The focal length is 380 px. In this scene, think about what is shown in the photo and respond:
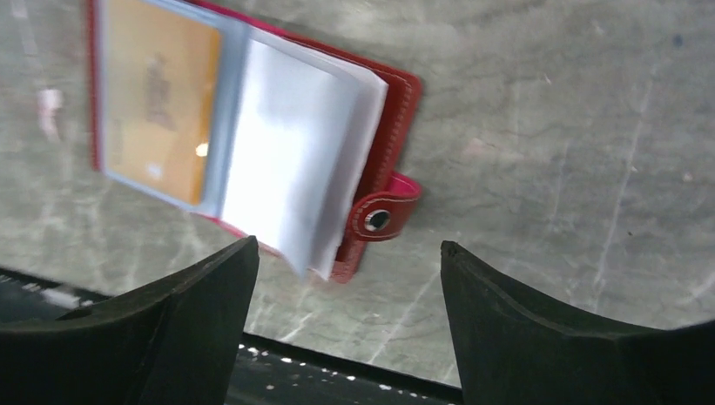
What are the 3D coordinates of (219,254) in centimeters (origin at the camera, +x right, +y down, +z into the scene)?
(-4.5, 1.7, 12.3)

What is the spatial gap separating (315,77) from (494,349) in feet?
0.383

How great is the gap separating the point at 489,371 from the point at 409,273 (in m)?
0.093

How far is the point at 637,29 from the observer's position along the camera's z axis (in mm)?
124

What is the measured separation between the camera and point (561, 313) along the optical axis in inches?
3.01

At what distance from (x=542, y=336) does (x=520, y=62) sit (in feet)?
0.355

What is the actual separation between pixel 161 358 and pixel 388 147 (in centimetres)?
11.2

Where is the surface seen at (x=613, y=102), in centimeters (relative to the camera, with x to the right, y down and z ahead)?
(9.3, -3.6, 13.4)

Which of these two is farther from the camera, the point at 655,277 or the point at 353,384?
the point at 353,384

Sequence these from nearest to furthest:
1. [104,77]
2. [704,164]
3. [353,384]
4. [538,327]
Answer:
[538,327]
[704,164]
[104,77]
[353,384]

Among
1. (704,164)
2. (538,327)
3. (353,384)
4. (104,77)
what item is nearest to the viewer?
(538,327)

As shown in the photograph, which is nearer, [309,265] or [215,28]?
[215,28]

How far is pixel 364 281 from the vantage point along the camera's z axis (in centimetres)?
19.4

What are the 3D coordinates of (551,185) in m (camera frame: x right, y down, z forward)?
(0.078, -0.007, 0.151)

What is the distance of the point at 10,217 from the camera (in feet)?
0.834

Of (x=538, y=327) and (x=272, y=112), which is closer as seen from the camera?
(x=538, y=327)

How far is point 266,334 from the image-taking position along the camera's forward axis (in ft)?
0.747

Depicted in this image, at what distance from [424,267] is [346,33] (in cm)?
11.0

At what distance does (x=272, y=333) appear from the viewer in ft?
0.740

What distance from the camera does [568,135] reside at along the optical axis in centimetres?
14.2

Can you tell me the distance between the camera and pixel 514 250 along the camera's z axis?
16.5 centimetres

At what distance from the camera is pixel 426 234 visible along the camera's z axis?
17.4cm

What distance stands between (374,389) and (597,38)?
20.2 cm
